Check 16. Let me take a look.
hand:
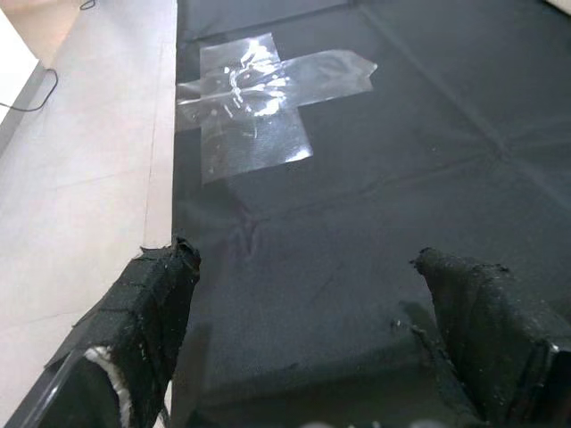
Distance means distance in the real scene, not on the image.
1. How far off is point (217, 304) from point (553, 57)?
About 31.4 cm
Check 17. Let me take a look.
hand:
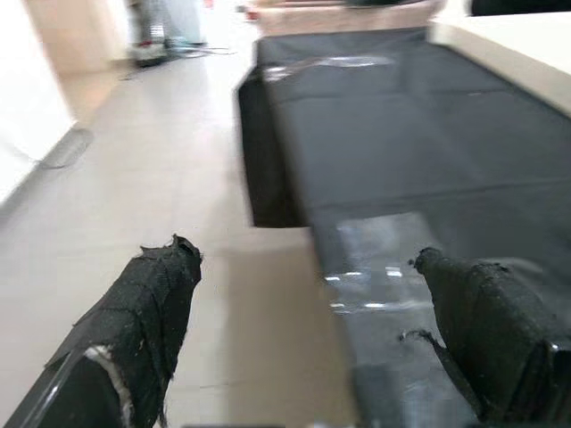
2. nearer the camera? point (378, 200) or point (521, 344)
Point (521, 344)
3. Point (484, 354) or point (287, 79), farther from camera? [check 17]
Point (287, 79)
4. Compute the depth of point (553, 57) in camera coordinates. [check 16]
About 28.3 cm
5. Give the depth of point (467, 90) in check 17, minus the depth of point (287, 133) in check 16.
16.3 cm
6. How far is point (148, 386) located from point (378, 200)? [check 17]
About 21.9 cm
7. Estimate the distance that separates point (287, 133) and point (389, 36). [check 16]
About 16.3 cm
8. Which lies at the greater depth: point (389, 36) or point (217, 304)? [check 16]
Point (389, 36)
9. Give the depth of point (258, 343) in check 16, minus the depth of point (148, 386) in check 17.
9.9 cm
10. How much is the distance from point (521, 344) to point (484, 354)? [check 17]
About 1.1 cm
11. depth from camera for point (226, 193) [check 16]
About 23.7 cm
